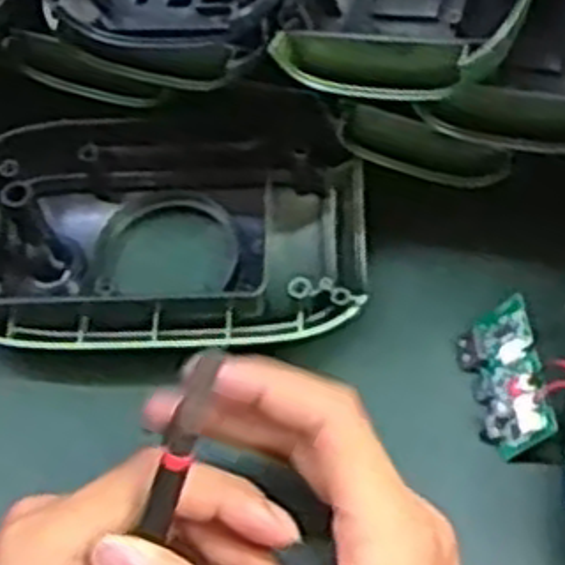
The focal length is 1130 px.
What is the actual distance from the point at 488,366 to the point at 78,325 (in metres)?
0.156

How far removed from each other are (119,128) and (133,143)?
0.011m

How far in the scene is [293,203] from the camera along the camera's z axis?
1.567 feet

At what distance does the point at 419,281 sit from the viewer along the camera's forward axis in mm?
447

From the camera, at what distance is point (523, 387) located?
16.37 inches

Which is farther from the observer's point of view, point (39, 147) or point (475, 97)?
point (39, 147)

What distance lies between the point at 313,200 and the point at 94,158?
0.306ft

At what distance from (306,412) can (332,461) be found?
0.058 ft

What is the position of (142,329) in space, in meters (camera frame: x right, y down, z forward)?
(-0.054, 0.017, 0.438)

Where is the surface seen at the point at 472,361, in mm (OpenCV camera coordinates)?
(73, 29, 438)

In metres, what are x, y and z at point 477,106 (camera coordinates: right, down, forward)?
(0.070, -0.063, 0.401)

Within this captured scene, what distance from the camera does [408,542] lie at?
12.99 inches

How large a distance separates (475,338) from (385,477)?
4.56 inches

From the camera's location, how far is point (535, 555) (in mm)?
411

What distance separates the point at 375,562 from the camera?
327 mm

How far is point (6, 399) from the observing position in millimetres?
458

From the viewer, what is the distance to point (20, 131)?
0.464 m

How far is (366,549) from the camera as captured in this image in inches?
12.90
